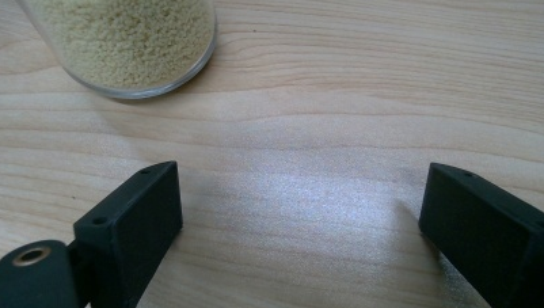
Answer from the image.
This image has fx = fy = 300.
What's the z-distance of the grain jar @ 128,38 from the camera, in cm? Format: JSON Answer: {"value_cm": 6.3}
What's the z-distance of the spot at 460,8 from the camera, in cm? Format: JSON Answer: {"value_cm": 10.2}
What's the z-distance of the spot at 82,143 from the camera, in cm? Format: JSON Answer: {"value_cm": 7.6}
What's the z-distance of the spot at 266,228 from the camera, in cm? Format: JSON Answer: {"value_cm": 6.4}
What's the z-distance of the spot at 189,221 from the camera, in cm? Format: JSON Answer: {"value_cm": 6.5}
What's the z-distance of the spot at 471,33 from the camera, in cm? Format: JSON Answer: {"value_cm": 9.6}
